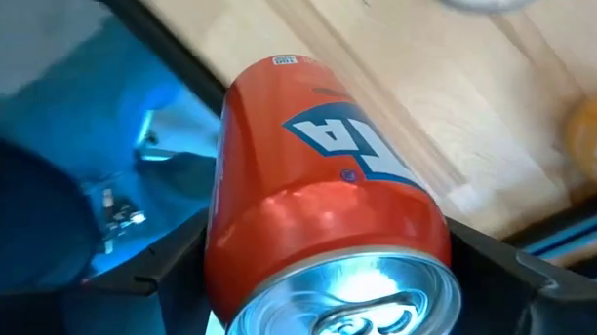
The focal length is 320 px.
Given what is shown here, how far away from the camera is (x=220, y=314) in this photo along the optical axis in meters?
0.071

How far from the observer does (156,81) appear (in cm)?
29.2

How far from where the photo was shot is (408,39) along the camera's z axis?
0.760ft

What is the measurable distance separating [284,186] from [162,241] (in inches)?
1.32

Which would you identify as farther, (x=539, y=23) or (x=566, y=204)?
(x=566, y=204)

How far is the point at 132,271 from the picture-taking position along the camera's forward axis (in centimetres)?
6.4

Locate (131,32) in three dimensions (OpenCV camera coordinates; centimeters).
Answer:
(-14.2, -11.5, 27.5)

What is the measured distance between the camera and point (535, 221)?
268 millimetres

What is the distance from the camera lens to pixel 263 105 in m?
0.106

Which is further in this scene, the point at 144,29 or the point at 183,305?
the point at 144,29

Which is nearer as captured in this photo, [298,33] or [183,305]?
[183,305]

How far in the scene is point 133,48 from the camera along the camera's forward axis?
0.282m

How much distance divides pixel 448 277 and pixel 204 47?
0.263 m

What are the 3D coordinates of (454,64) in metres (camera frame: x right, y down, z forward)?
(0.113, -0.075, 0.231)

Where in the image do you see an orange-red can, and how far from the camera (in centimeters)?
(311, 179), 7.1 centimeters

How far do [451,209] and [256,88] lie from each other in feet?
0.764

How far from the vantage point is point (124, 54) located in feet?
0.944

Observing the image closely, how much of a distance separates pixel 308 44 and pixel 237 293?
0.221 meters
